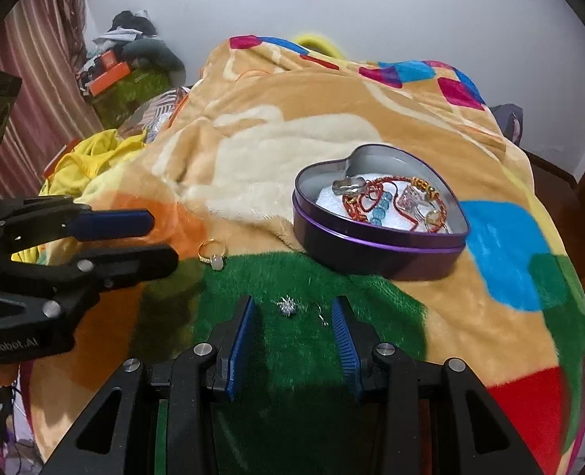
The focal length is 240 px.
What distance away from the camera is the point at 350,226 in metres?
0.112

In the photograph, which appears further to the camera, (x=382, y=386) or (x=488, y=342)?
(x=488, y=342)

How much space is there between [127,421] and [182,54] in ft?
6.229

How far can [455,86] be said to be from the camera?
42.0 centimetres

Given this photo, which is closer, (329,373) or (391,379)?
(391,379)

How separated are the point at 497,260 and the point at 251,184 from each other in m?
0.196

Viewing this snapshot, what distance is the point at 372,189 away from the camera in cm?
14.8

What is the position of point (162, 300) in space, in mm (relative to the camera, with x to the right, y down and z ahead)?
(-76, 36, 124)

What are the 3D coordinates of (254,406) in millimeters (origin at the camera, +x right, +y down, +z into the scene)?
(-17, 76, 90)

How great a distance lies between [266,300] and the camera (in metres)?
0.127

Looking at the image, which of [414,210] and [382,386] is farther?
[414,210]

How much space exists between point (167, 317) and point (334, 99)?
26.8 centimetres

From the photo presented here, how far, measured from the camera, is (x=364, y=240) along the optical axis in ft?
0.369

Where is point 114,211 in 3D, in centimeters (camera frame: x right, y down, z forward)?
(-10.9, -1.6, 12.0)

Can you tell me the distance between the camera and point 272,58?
0.466 m

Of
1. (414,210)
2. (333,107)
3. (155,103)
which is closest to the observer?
(414,210)

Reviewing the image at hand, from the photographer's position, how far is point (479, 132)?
29.0 centimetres

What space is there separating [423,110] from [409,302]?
266mm

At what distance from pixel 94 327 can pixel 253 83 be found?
0.342 metres

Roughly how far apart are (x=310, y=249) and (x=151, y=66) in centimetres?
181.9

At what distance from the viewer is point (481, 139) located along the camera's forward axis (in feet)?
0.935

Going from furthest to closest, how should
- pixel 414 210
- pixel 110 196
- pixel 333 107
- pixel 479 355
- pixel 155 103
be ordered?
1. pixel 155 103
2. pixel 333 107
3. pixel 110 196
4. pixel 414 210
5. pixel 479 355

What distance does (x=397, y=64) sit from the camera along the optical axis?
0.510 metres
